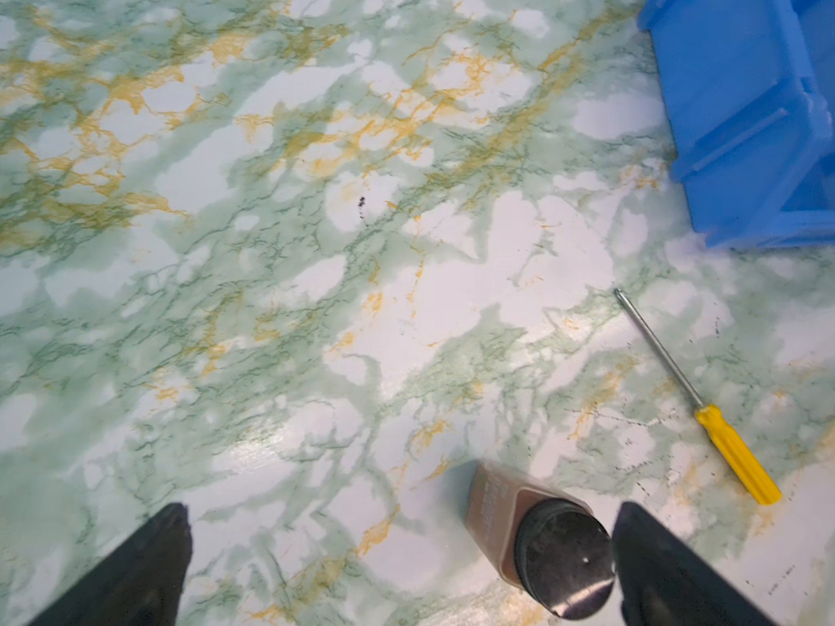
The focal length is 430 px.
<question>Please report the left/right offset of the black lid at pixel (543, 533) from the gripper.
Options: 70 mm left | 70 mm right</question>
<answer>70 mm right</answer>
<question>Which one, up or down in the camera frame, makes the tool point straight at the black lid at pixel (543, 533)?
Options: up | down</question>
<answer>down</answer>
<question>In order to align with the blue bin at pixel (797, 73), should the arm translate left or right?
Options: right | left</question>
<answer>right</answer>
<question>In the image, to point at the blue bin at pixel (797, 73), up or down for the end effector?
Options: down | up</question>
<answer>up</answer>
<question>Estimate depth: the black lid at pixel (543, 533).
Options: 96 mm | 196 mm</question>
<answer>196 mm</answer>
